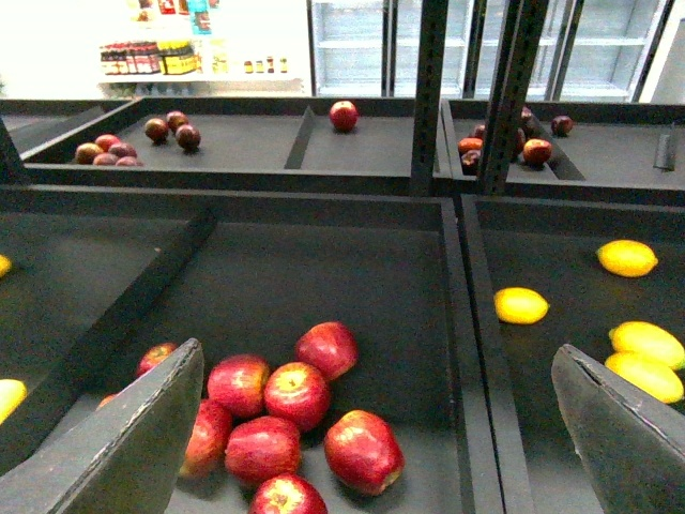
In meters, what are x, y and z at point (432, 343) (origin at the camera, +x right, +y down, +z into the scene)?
(0.137, 0.123, 0.648)

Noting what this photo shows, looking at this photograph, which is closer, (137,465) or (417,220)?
(137,465)

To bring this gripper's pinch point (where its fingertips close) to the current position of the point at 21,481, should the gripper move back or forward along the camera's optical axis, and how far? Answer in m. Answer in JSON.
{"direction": "back", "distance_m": 0.041}

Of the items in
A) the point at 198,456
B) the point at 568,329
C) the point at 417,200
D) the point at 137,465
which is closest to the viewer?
the point at 137,465

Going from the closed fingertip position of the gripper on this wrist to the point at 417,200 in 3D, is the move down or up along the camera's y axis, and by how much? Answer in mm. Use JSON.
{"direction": "up", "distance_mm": 153}

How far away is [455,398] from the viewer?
1.775 ft

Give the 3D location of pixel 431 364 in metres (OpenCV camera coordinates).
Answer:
(0.128, 0.147, 0.612)

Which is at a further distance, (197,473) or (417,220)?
(417,220)

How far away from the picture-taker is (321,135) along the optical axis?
4.757ft

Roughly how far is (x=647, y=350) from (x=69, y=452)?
684mm

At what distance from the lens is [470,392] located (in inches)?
19.66

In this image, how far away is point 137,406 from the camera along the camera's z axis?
0.244 ft

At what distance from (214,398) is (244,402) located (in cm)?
3.9

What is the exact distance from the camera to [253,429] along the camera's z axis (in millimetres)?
468

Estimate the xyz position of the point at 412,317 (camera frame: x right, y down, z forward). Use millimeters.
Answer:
(115, 91, 699)

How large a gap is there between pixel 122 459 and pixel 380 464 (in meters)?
0.418

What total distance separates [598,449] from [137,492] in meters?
0.088

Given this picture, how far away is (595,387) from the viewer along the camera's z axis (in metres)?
0.085

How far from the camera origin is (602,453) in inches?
3.31

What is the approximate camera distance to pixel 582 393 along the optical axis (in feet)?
0.291

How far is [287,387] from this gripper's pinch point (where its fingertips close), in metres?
0.437

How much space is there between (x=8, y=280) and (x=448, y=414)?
2.722 ft

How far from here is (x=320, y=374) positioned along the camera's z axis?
0.549 meters

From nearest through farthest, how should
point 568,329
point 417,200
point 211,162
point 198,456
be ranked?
1. point 198,456
2. point 568,329
3. point 417,200
4. point 211,162

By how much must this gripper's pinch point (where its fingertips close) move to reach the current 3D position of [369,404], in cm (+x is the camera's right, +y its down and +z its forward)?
(2.7, 16.2, 45.2)

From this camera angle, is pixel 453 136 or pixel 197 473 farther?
pixel 453 136
